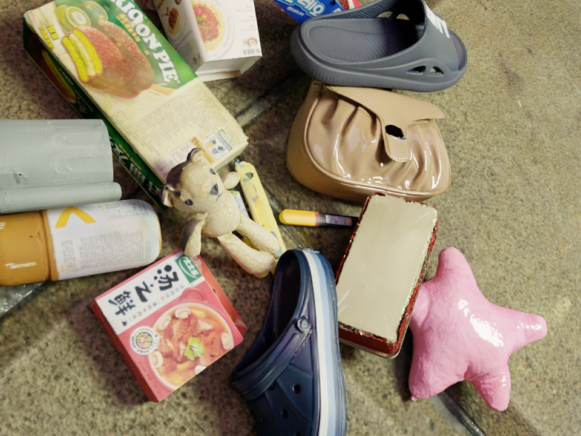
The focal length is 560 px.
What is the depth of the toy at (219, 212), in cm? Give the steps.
Endpoints: (189, 152), (263, 277)
Physical size ≈ 14.6 cm
Apparent size = sqrt((263 - 189)^2 + (277 - 152)^2) = 145 px
Depth = focal length * physical size / apparent size = 560 * 14.6 / 145 = 56.4 cm
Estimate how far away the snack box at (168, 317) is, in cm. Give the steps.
Endpoints: (139, 271), (203, 370)
Physical size ≈ 11.7 cm
Apparent size = sqrt((203 - 139)^2 + (370 - 271)^2) = 118 px
Depth = focal length * physical size / apparent size = 560 * 11.7 / 118 = 55.5 cm
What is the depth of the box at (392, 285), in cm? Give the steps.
Endpoints: (403, 198), (355, 347)
Physical size ≈ 17.2 cm
Apparent size = sqrt((403 - 355)^2 + (347 - 198)^2) = 157 px
Depth = focal length * physical size / apparent size = 560 * 17.2 / 157 = 61.4 cm
